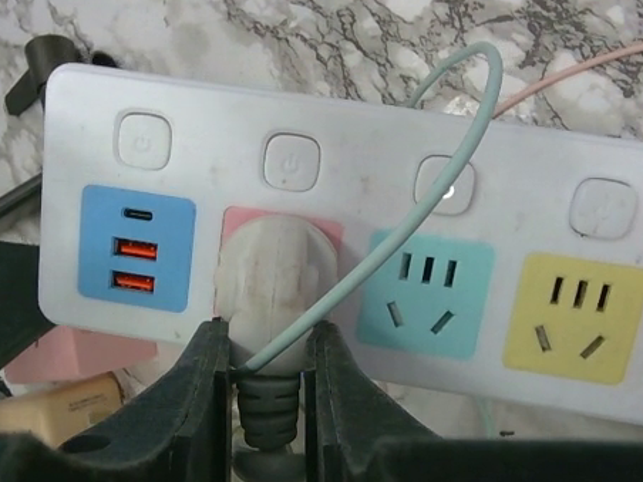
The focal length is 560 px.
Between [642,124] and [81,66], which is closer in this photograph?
[81,66]

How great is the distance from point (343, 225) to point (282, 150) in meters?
0.027

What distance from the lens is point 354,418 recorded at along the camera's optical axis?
8.2cm

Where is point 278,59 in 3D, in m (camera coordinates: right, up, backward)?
(-0.023, 0.094, -0.293)

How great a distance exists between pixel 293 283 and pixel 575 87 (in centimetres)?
16.6

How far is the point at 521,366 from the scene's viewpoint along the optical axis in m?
0.158

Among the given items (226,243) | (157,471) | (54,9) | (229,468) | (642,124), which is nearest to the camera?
(157,471)

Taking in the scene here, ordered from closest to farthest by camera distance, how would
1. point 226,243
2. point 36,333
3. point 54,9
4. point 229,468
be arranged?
point 229,468
point 226,243
point 36,333
point 54,9

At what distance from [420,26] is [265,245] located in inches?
6.64

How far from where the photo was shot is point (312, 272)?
14.1 cm

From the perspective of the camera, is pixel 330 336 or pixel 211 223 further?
pixel 211 223

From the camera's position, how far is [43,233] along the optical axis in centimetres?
16.1

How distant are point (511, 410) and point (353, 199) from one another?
0.144 meters

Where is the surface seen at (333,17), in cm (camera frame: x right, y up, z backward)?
(0.6, 11.0, -27.9)

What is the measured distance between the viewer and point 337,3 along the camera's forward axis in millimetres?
279

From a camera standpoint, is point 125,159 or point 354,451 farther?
point 125,159

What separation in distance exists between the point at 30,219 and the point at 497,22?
313 millimetres

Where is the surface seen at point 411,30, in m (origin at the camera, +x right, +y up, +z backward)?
(0.042, 0.097, -0.263)

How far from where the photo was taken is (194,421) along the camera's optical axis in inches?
3.28

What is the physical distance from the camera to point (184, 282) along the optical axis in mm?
160

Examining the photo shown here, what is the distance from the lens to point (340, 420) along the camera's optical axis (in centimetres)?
8.2

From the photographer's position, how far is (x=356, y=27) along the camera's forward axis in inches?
10.79

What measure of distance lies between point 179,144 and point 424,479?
132mm
